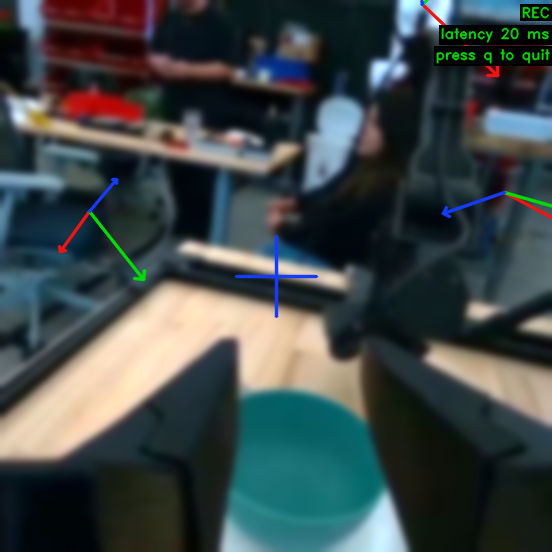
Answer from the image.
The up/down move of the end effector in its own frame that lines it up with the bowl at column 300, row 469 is 26.5 cm down.
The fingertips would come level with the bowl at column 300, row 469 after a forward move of 27.4 cm.
